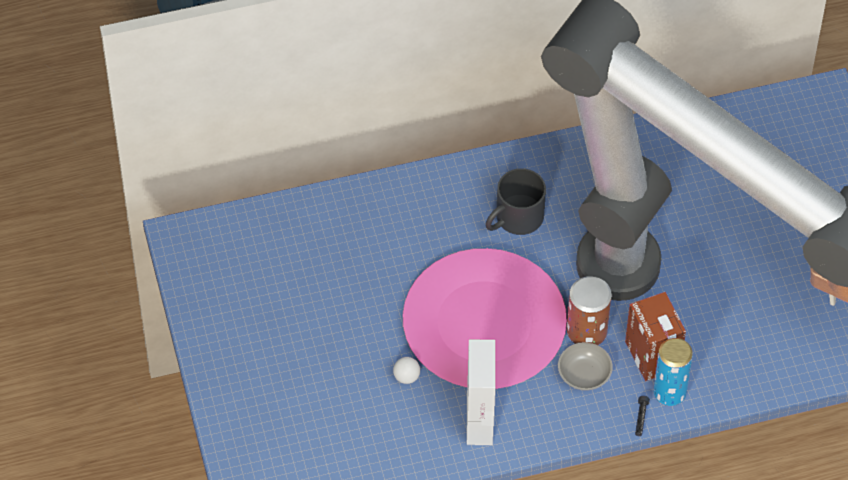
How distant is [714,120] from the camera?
4.606 metres

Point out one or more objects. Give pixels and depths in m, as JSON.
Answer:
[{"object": "can", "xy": [588, 311], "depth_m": 4.917}, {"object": "plate", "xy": [484, 311], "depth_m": 5.049}]

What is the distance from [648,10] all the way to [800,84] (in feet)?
0.957

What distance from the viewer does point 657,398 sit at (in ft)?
16.262

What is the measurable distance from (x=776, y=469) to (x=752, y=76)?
76.1 cm

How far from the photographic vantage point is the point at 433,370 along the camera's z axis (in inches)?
195.92

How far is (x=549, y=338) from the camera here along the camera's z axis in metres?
5.012

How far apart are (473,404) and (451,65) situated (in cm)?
70.7

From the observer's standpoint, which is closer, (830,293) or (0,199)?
(830,293)

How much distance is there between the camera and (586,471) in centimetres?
576.1

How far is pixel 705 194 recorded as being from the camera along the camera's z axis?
16.983ft

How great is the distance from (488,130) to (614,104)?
0.765 m

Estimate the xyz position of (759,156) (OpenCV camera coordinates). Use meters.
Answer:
(0.498, -0.124, 4.600)

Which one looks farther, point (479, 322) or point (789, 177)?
point (479, 322)

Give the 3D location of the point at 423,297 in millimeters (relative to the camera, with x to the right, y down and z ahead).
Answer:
(-1, 94, 5053)

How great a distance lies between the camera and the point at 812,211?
4.593 m

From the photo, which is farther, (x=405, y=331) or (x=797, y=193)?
(x=405, y=331)

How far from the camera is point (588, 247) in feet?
16.662
